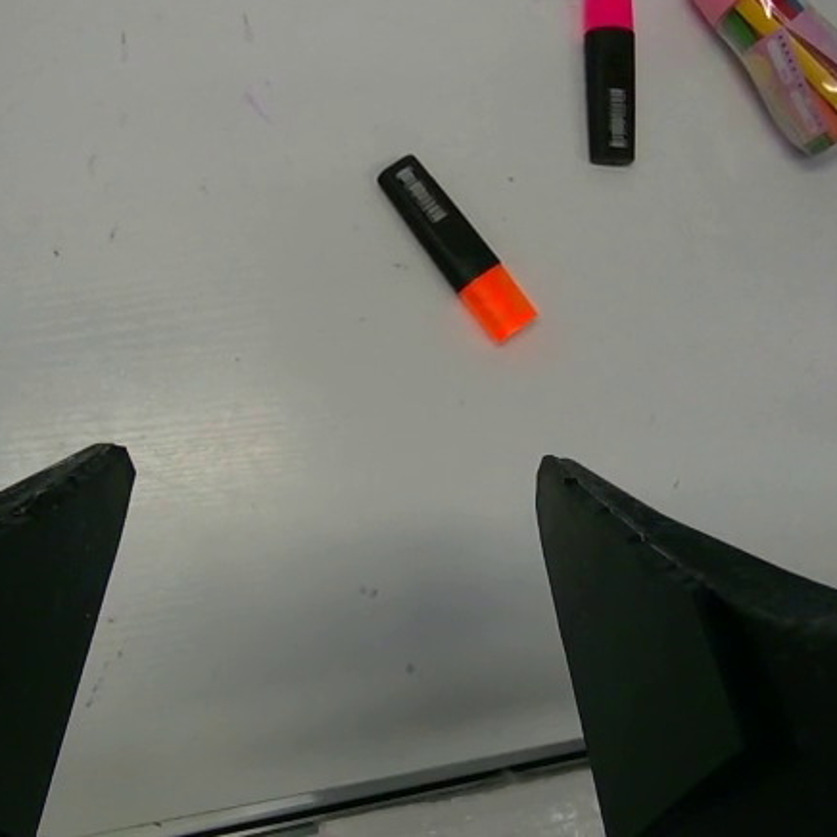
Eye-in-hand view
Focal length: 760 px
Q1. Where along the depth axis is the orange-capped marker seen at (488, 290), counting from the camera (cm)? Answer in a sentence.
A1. Along the camera's viewing axis, the orange-capped marker seen at (488, 290) is 37 centimeters out.

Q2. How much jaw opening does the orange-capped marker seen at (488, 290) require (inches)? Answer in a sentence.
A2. The physical width of the orange-capped marker seen at (488, 290) comes out to 1 inch.

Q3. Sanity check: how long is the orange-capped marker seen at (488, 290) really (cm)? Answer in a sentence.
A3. The overall length of the orange-capped marker seen at (488, 290) works out to 10 centimeters.

